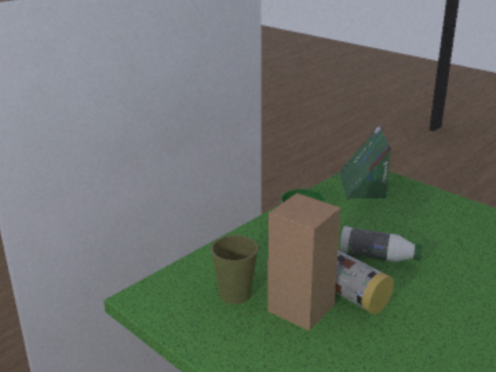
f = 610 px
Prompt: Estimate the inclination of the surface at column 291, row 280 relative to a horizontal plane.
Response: 90°

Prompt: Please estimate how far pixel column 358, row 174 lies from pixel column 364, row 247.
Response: 28.8 cm

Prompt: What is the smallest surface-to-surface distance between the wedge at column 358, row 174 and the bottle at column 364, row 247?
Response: 18.9 cm

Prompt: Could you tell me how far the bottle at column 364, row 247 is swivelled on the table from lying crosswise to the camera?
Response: 19°

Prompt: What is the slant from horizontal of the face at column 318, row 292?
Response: 90°

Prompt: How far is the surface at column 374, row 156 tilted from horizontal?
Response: 55°

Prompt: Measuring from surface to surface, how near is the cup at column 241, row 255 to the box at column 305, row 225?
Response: 3.3 cm

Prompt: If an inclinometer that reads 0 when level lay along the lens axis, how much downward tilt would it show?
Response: 28°

